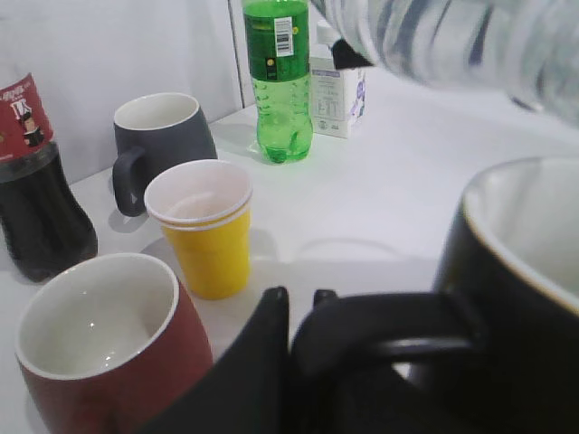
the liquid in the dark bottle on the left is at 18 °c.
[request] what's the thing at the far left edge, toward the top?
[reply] it's a bottle of dark liquid with a red label.
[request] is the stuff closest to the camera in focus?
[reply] no, the closest things on the right and along the bottom look blurry.
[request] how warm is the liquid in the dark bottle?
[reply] it's at 18 °c.
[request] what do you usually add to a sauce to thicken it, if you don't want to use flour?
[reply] cornstarch mixed with water
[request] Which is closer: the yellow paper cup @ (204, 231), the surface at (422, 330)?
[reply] the surface at (422, 330)
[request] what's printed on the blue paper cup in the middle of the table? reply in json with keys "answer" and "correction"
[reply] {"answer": null, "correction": "the paper cup is yellow, not blue, and no print is visible on it"}
